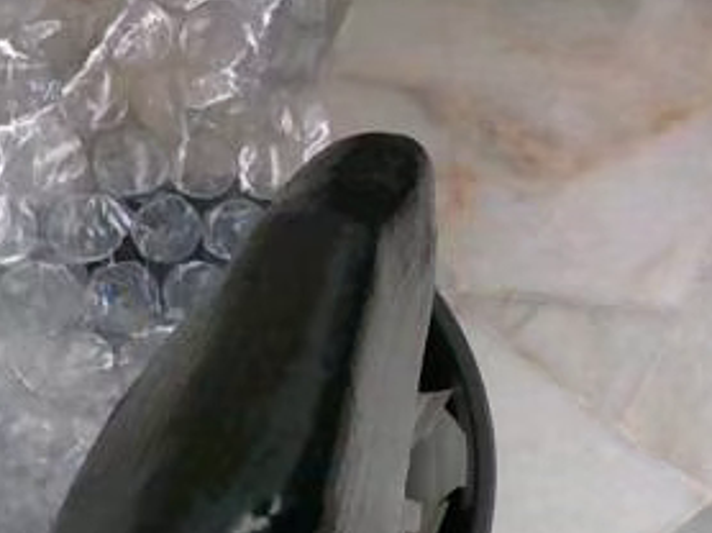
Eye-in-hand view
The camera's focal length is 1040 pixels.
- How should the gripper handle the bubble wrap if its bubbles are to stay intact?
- Grip it lightly, without squeezing
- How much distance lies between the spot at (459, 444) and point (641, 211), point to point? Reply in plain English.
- About 386 mm, straight-line.
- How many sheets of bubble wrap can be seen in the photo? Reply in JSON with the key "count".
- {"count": 1}
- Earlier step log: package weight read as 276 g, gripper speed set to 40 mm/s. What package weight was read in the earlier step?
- The package weight was read as 276 g.
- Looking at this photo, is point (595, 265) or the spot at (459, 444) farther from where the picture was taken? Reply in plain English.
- I'd go with point (595, 265).
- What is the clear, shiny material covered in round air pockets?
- Bubble wrap
